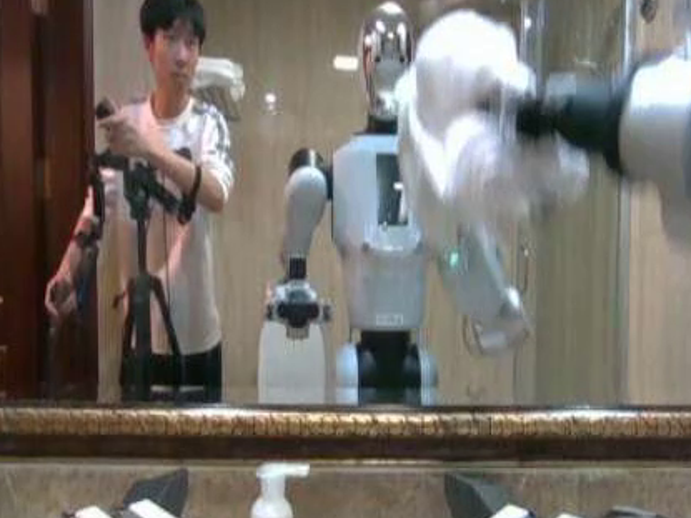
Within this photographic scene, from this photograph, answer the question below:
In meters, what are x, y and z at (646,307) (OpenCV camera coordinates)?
(1.211, 0.152, 2.304)

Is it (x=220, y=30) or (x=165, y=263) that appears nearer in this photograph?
(x=165, y=263)

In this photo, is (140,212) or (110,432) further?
(140,212)

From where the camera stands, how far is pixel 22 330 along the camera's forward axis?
184.5cm

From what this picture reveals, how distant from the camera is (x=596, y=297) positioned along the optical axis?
2515 millimetres

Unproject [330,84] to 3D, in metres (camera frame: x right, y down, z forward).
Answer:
(-0.095, -0.710, 2.975)

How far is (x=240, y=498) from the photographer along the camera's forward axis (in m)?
0.625

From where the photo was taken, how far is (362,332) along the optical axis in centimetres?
62.6

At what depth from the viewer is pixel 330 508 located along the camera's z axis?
639mm

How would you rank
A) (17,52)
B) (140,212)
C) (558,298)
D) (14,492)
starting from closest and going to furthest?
(14,492), (140,212), (17,52), (558,298)

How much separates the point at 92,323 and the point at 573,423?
1737mm

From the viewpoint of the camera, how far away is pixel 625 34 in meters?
2.508

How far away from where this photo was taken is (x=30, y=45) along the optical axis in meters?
1.859

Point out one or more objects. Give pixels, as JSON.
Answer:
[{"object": "towel", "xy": [462, 120]}]

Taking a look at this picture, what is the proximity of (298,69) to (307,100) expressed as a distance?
0.146 m

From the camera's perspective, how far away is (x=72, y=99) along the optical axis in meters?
1.917

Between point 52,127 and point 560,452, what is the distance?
190.7 cm

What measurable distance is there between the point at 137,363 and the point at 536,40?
2001mm
